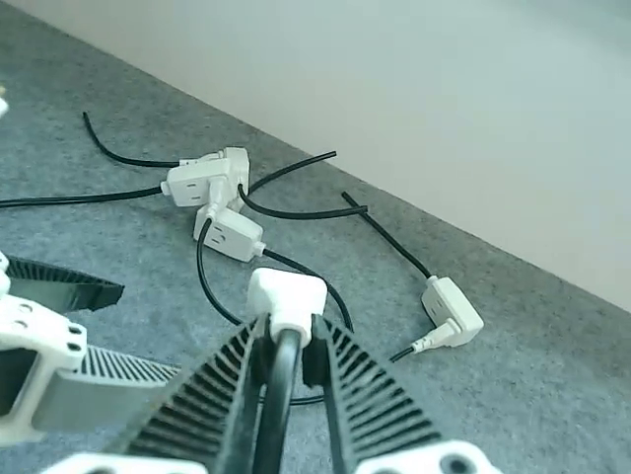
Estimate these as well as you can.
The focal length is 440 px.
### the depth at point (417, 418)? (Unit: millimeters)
Looking through the camera, point (417, 418) is about 85 millimeters away.

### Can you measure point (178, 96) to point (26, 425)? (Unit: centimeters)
The distance separating point (178, 96) and point (26, 425) is roughly 41.5 centimeters.

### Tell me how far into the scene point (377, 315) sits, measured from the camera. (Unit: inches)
Relative to the camera, point (377, 315) sits at a depth of 13.7 inches.

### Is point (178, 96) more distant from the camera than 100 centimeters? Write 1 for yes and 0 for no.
0

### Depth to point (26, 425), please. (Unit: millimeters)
Seen from the camera, point (26, 425) lies at a depth of 142 millimeters.

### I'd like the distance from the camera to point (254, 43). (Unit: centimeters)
The estimated depth of point (254, 43) from the camera is 44.4 centimeters.

